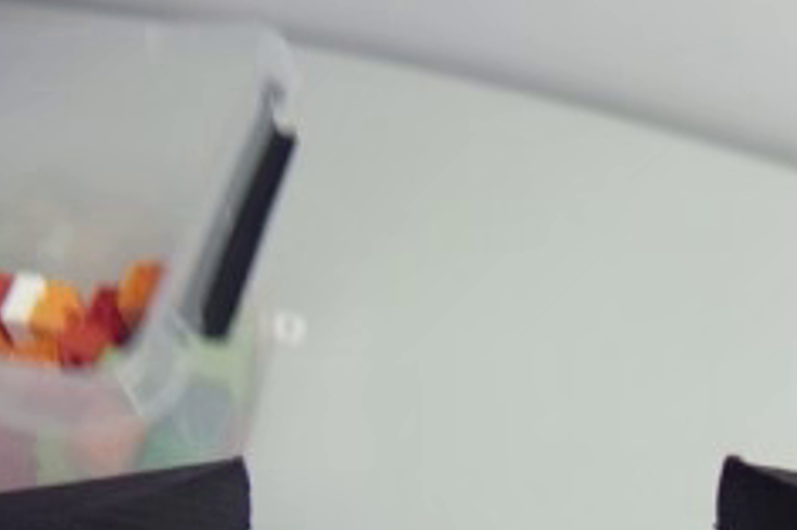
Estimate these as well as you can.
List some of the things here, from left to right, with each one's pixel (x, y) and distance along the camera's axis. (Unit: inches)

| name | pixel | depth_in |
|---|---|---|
| white block | [25, 292] | 15.2 |
| orange block | [59, 308] | 15.0 |
| red block | [82, 342] | 14.5 |
| orange block | [140, 285] | 14.8 |

